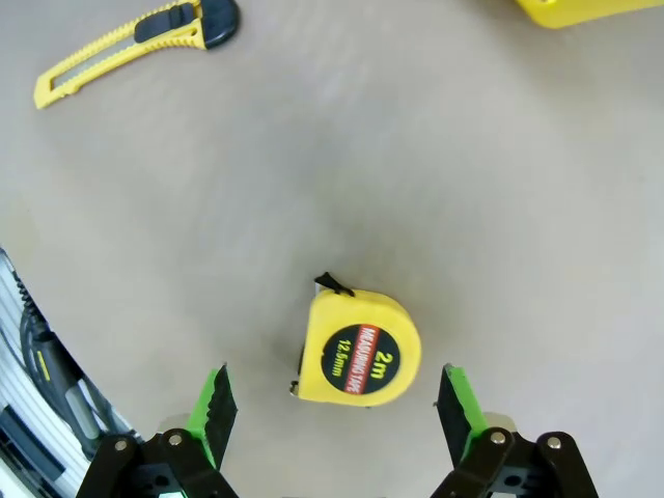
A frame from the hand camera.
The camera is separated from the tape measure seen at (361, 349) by 6.9 in.
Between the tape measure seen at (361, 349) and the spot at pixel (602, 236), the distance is 6.0 in.
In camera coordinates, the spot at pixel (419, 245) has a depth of 7.3 in.
